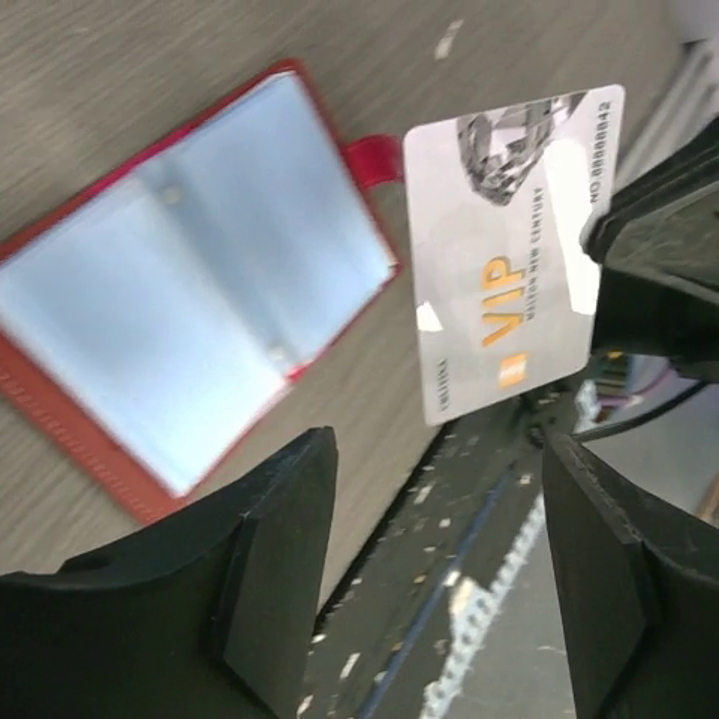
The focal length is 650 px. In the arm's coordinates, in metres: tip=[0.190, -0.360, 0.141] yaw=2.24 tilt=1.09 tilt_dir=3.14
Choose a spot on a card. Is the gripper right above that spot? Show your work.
Card: at (511, 165)
Spot straight below the gripper: (173, 389)
Offset right in the image ≈ 0.009 m
Offset up in the image ≈ 0.062 m
Image right, in the arm's axes = (cos(yaw), sin(yaw)) = (cos(2.24), sin(2.24)) = (-0.620, 0.784)
Image up, in the arm's axes = (-sin(yaw), cos(yaw)) = (-0.784, -0.620)
Move = offset right × image right + offset up × image up = 0.009 × (-0.620, 0.784) + 0.062 × (-0.784, -0.620) = (-0.054, -0.031) m
Goal = tip + move = (0.190, -0.360) + (-0.054, -0.031) = (0.136, -0.391) m
Distance to move = √((-0.054)² + (-0.031)²) = 0.062 m
Lined up (within 0.02 m)? 0.062 ≥ 0.02, so no
